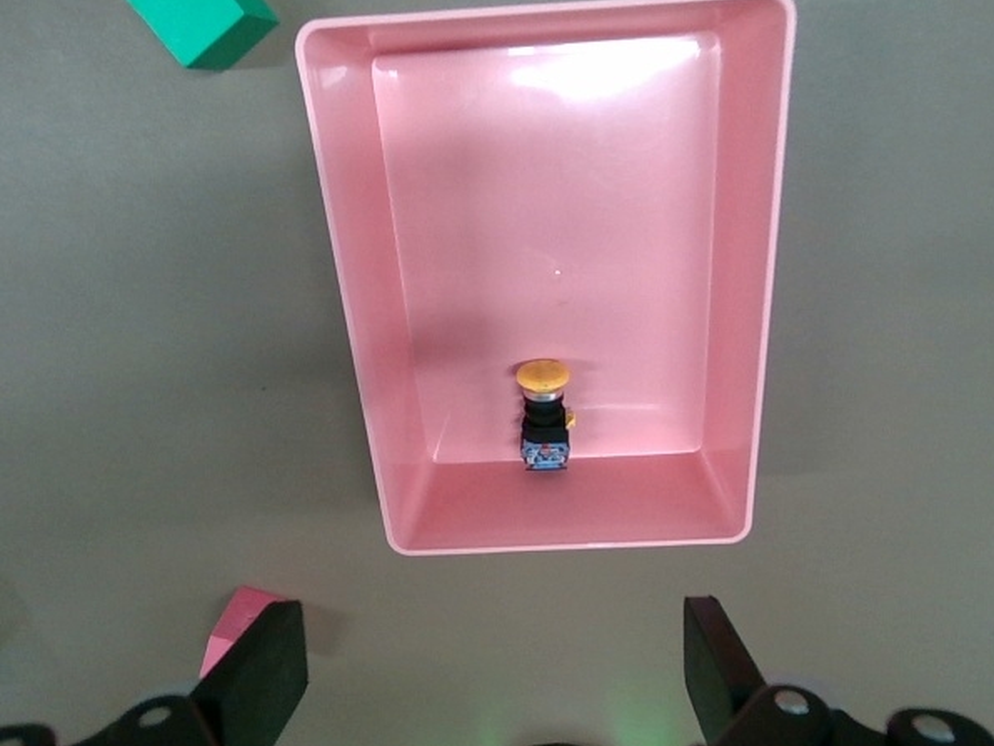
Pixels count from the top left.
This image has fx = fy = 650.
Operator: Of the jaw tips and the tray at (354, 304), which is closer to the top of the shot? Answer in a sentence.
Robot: The tray at (354, 304) is closer to the top edge than the jaw tips.
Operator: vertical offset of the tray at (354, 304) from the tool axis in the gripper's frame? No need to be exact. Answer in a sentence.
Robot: Viewed through the wrist-mounted camera, the tray at (354, 304) is displaced vertically from the gripper's boresight by 3 in up.
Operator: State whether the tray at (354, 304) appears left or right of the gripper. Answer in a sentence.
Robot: To line up with the tray at (354, 304), the gripper must shift left.
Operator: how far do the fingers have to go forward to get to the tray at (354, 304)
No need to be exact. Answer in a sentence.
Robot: The tray at (354, 304) lies ahead of the gripper tips, along the gripper axis, by 9 in.
